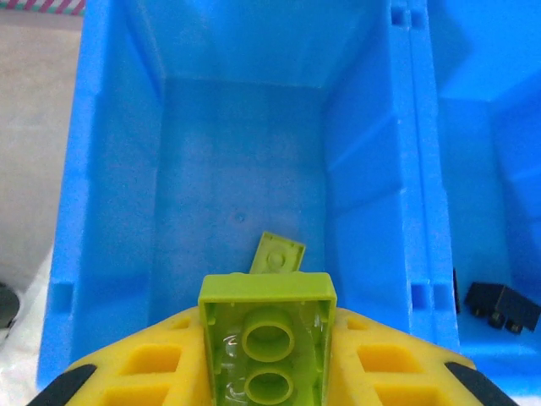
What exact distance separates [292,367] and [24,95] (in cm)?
29.4

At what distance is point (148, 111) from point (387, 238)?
163 mm

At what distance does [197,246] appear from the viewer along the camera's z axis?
0.778 ft

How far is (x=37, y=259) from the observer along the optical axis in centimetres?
22.8

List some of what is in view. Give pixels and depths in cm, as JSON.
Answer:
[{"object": "black bricks", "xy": [500, 305], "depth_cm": 22.5}, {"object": "lime green brick", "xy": [267, 298], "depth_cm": 7.4}]

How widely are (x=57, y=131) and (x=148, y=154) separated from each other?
3.76 inches

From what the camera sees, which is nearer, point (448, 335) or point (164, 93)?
point (448, 335)

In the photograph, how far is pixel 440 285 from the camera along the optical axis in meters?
0.141

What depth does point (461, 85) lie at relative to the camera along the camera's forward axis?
261 millimetres

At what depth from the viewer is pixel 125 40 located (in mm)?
167

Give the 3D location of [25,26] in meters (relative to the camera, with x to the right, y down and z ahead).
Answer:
(-0.199, -0.147, 0.273)

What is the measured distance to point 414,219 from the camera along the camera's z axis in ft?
0.477

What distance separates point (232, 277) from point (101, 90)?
109mm

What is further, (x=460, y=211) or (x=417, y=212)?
(x=460, y=211)

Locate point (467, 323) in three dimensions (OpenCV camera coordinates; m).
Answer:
(0.153, 0.090, 0.249)

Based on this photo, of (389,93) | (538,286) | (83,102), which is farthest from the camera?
(538,286)

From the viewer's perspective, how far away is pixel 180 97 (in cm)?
25.3

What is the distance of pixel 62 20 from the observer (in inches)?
10.94
